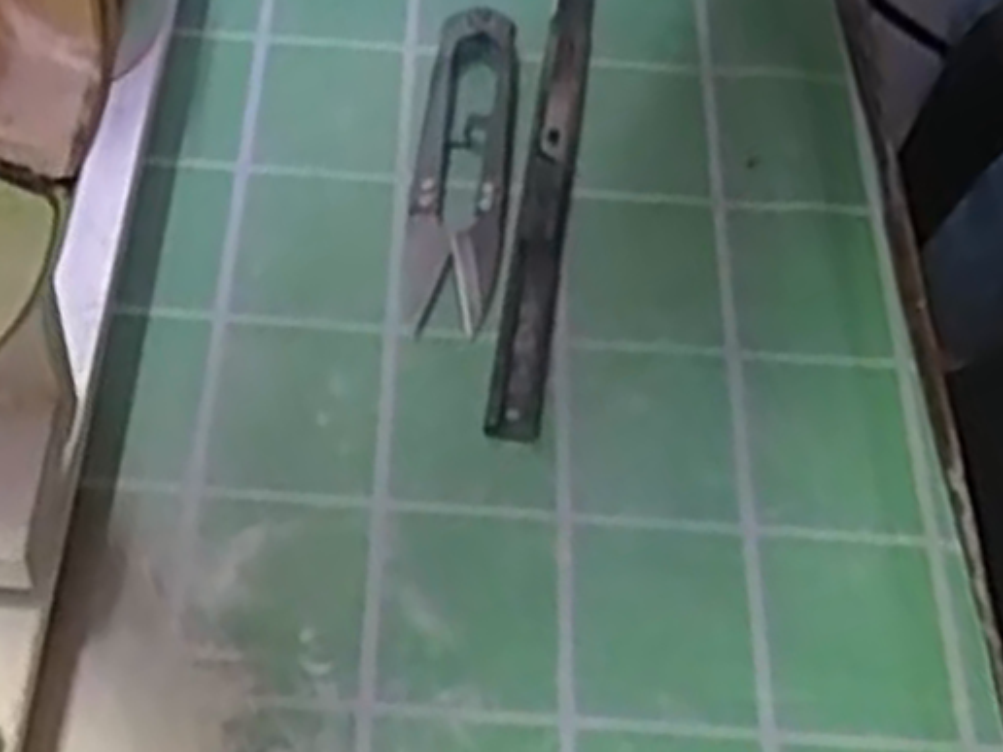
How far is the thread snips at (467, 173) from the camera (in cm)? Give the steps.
Endpoints: (500, 13), (463, 334)
Physical span ≈ 7.8 cm
Apparent span = √((500 - 463)² + (334 - 13)²) = 323 px
Focal length ≈ 1530 px
Distance from the camera = focal length · physical span / apparent span = 1530 · 7.8 / 323 = 36.9 cm
